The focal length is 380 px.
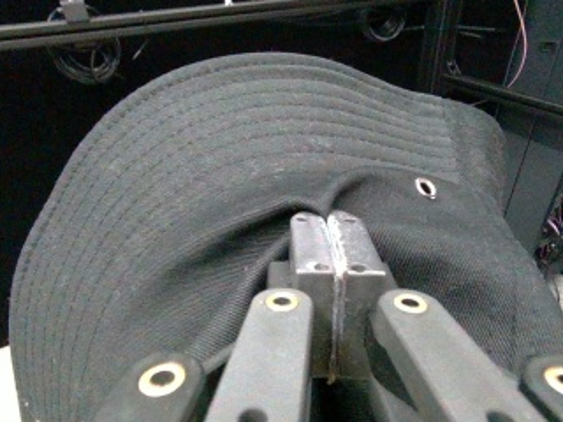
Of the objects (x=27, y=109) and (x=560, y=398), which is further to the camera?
(x=27, y=109)

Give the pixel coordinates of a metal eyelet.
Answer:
[424, 185]

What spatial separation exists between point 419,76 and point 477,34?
21.1 cm

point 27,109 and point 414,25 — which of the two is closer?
point 27,109

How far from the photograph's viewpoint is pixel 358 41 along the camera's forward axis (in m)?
1.175

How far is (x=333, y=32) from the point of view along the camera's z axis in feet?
3.690

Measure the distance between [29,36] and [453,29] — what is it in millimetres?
1153

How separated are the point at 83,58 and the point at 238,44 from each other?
38.0 centimetres

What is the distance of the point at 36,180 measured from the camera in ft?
3.112

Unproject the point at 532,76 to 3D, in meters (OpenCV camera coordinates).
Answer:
(0.726, -0.390, 1.093)

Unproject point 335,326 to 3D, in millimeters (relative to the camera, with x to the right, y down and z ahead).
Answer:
(11, 24, 80)

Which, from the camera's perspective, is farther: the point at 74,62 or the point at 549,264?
the point at 549,264

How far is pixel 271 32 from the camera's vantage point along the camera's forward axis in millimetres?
1044

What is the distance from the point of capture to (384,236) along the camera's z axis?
105 mm

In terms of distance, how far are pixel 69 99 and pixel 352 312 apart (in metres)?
1.012

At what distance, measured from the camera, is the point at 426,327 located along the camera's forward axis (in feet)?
0.209

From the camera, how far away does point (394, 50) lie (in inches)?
49.08

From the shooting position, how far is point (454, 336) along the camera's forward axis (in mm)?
61
